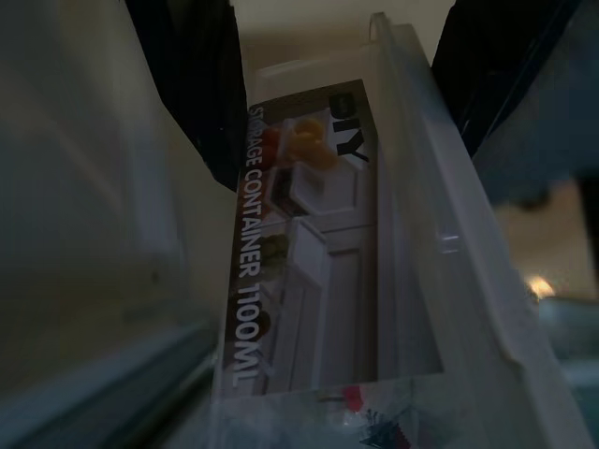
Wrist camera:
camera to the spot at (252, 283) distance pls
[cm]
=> 7.5 centimetres or so.
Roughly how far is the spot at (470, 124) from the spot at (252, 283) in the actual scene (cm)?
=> Looks like 5.6 centimetres.
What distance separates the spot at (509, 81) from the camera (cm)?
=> I'd estimate 7.0 centimetres.
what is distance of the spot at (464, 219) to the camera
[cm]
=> Looks like 6.8 centimetres.
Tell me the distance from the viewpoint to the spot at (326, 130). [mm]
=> The spot at (326, 130) sits about 95 millimetres away.
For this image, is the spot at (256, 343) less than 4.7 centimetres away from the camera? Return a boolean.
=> false
